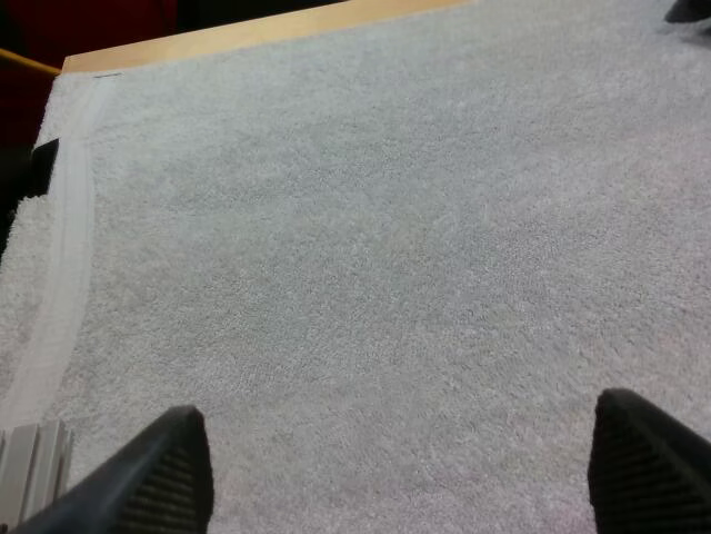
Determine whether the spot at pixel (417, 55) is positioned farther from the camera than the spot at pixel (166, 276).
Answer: yep
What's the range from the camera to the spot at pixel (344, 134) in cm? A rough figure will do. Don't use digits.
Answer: fifty-three centimetres
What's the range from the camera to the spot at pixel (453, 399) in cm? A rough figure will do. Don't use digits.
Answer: thirty-six centimetres
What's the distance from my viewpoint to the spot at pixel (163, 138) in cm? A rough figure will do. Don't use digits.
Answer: fifty-six centimetres
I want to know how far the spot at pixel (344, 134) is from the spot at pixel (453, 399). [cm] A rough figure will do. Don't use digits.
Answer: twenty-six centimetres
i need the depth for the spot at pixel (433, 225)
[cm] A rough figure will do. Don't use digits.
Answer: forty-five centimetres
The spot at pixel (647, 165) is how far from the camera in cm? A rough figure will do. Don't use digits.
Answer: forty-six centimetres
